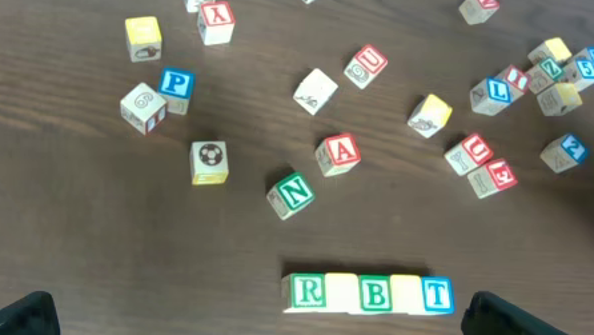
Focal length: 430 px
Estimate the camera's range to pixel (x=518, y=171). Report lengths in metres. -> I'd say 0.53 metres.
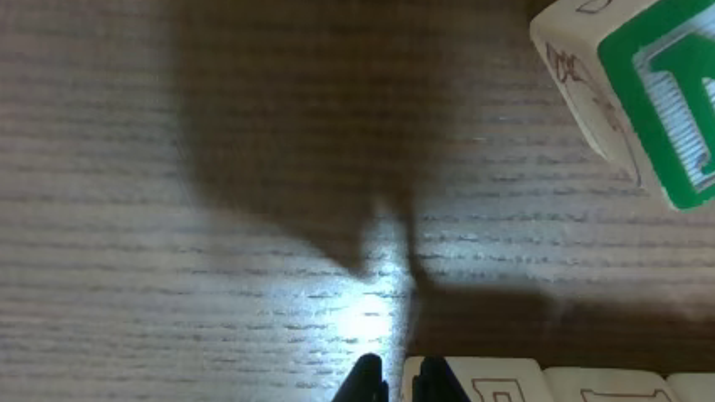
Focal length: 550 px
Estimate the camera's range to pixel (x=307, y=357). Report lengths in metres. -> I'd say 0.12 metres.
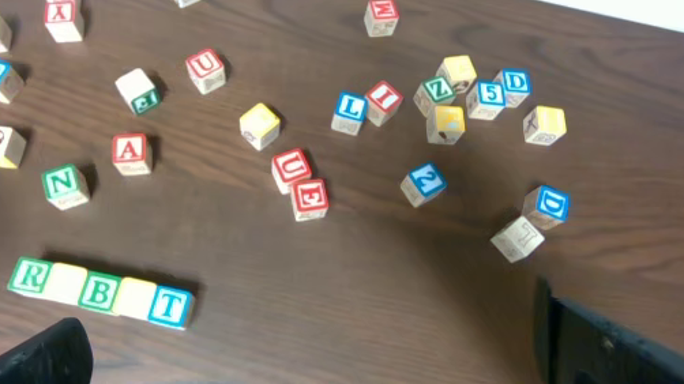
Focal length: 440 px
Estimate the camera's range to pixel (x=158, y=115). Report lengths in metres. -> I'd say 0.46 metres.
